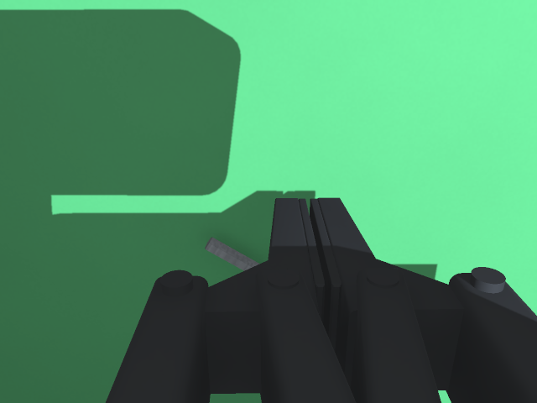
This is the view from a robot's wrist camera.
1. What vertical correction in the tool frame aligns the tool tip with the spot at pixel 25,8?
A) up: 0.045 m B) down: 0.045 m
A) up: 0.045 m
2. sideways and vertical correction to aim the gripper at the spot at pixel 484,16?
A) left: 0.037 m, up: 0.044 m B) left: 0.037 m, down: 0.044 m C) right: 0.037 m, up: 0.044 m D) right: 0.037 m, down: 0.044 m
C) right: 0.037 m, up: 0.044 m
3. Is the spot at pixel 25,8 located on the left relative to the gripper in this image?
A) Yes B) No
A) Yes
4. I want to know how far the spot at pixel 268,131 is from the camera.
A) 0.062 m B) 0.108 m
B) 0.108 m
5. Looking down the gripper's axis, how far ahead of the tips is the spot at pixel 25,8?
0.014 m
